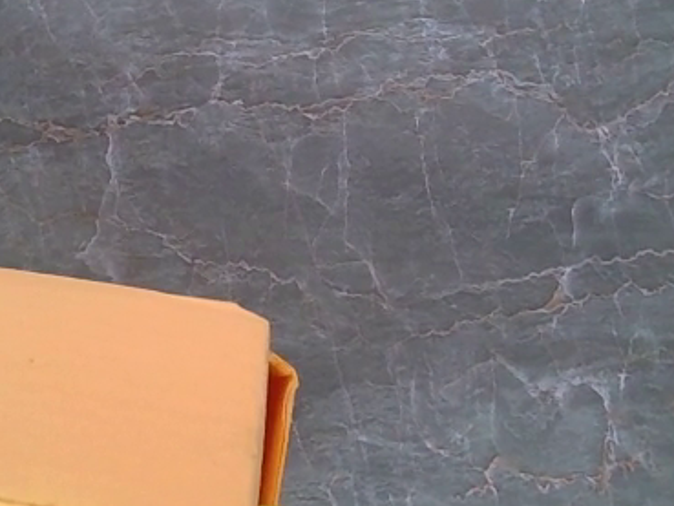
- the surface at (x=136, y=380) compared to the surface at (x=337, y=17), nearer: The surface at (x=136, y=380).
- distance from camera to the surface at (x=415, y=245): 211 mm.
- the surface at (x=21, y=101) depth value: 212 mm.
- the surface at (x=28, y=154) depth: 209 mm.
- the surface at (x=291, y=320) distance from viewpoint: 204 mm.
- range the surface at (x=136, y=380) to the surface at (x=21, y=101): 151 mm.
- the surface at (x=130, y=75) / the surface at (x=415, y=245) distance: 101 mm.
